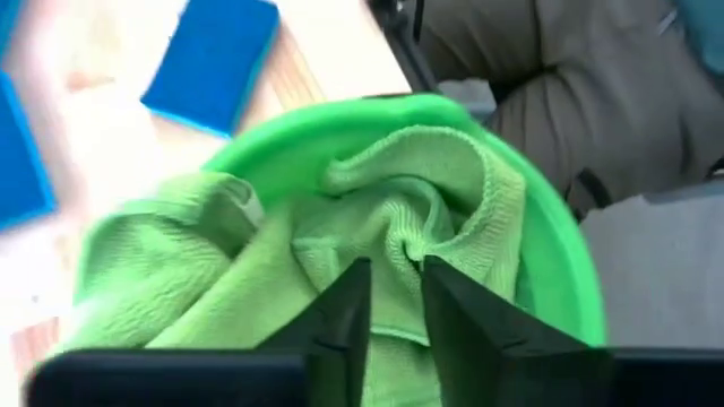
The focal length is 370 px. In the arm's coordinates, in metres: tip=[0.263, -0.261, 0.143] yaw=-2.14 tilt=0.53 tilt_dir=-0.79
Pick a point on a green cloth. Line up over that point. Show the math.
Green cloth: at (373, 244)
Where the gripper would land: (353, 270)
Gap right in the image: about -0.001 m
Gap up in the image: about 0.011 m
Image right, in the arm's axes = (cos(yaw), sin(yaw)) = (cos(-2.14), sin(-2.14)) = (-0.539, -0.842)
Image up, in the arm's axes = (-sin(yaw), cos(yaw)) = (0.842, -0.539)
Move = gap right * image right + gap up * image up = -0.001 * (-0.539, -0.842) + 0.011 * (0.842, -0.539) = (0.010, -0.005) m
Target = tip + move = (0.263, -0.261) + (0.010, -0.005) = (0.273, -0.266) m
Distance to move = sqrt(0.010^2 + (-0.005)^2) = 0.011 m
Lined up already (within 0.02 m)? 0.011 < 0.02, so yes
